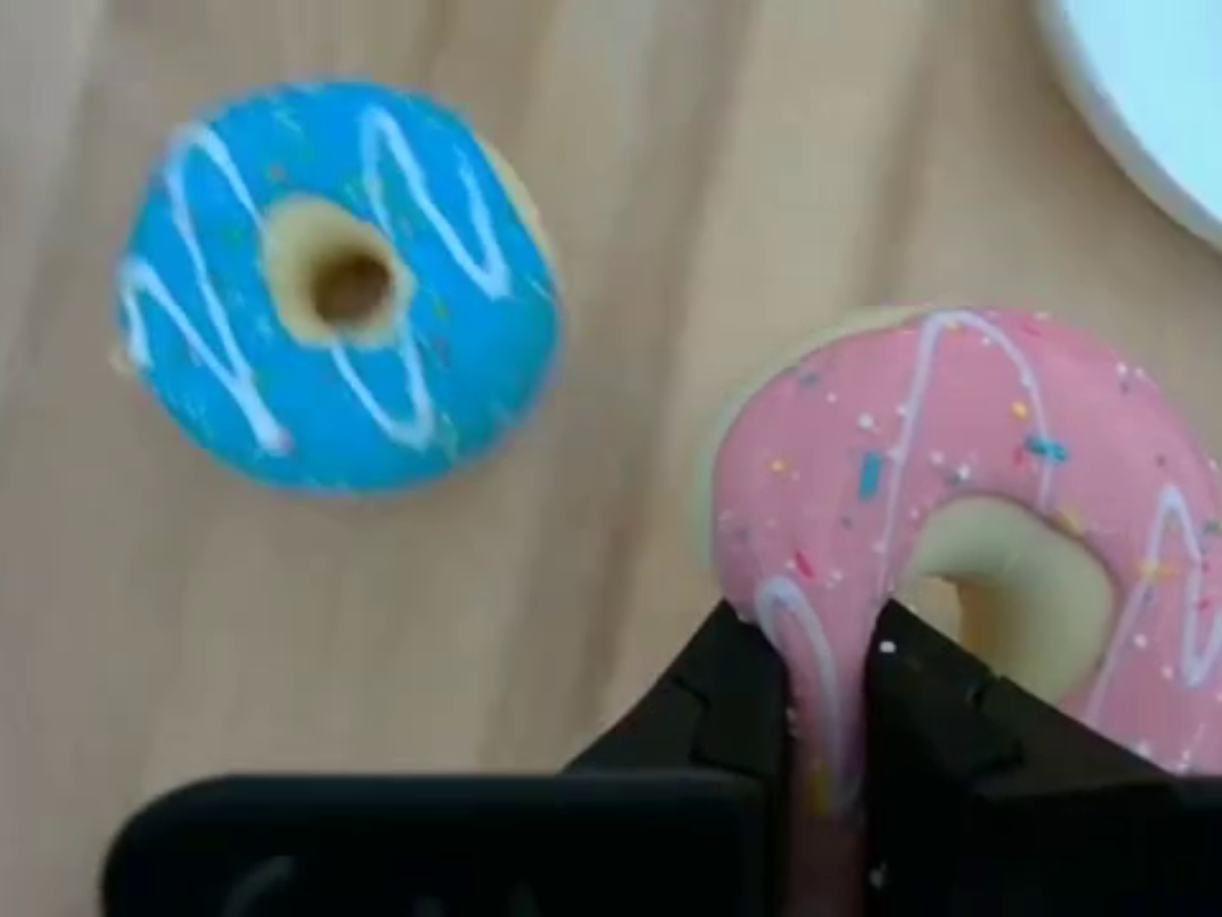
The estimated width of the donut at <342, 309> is 8.0 cm.
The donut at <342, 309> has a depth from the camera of 17.2 cm.
